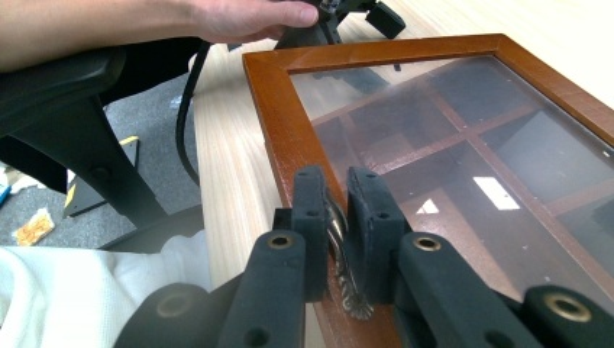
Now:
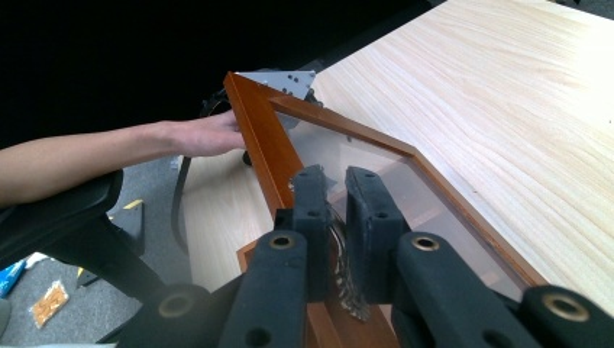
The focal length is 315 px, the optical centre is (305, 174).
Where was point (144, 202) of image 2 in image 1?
[139, 139]
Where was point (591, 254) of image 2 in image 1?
out of view
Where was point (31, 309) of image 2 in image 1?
[14, 234]
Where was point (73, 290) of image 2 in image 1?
[59, 220]
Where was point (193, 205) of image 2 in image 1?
[205, 108]
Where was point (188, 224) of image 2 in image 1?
[199, 126]
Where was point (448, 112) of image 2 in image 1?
[533, 19]
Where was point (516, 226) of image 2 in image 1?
out of view
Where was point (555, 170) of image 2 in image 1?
out of view
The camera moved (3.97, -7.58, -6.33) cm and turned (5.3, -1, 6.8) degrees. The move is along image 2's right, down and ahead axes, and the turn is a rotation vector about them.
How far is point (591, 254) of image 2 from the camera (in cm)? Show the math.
Match in image 1: out of view, so can't triangulate
Depth by eye ≈ 25.1 cm
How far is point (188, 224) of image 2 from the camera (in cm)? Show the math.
Match in image 1: (199, 126)
Lens distortion: small
Corrected for the turn = (199, 126) rotated by (-5.3, 1, -6.8) degrees = (203, 168)
Parallax in y = 168 - 224 = -56 px
Pixels from centre = 168 - 174 = -6 px
Depth = (focal length · move down - pixels from centre · move ahead) / parallax = (315 · (-7.58) - (-6) · (-6.33)) / (-56) = (-2387.7 - 37.98) / (-56) = -2425.68 / (-56) = 43.3 cm
